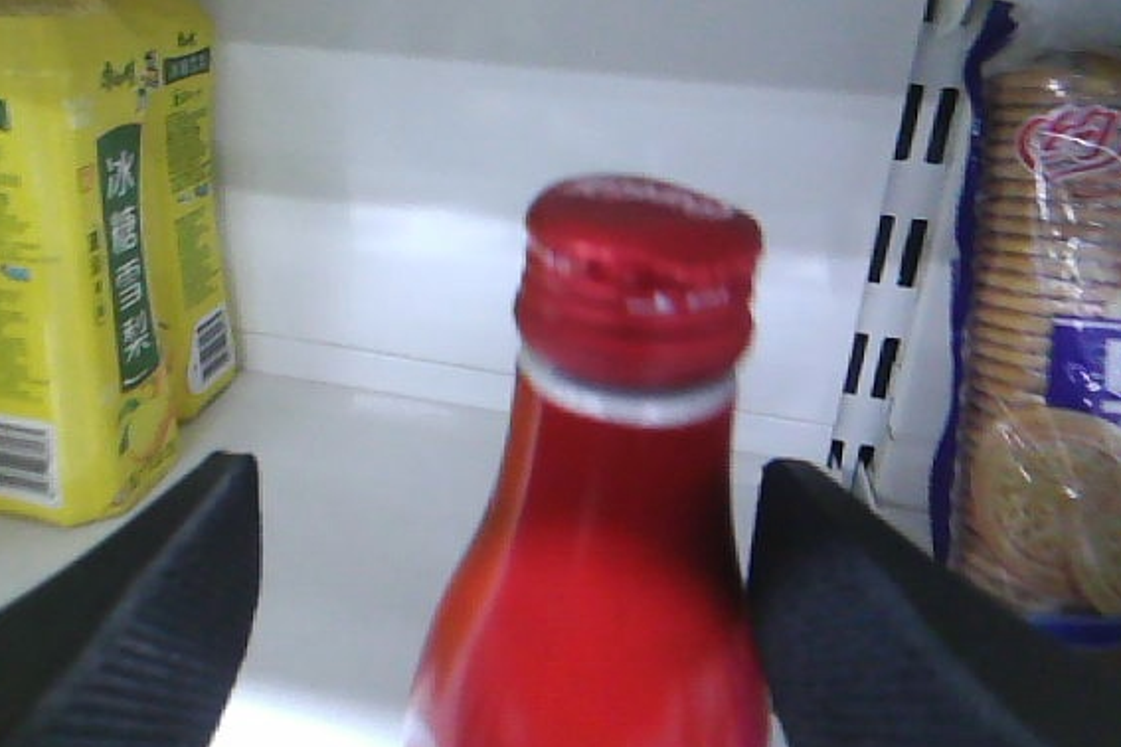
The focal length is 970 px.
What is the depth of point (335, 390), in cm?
44.5
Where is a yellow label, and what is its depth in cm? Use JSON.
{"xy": [26, 97], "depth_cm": 28.7}
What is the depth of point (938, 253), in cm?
36.6
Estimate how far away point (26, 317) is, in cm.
31.5
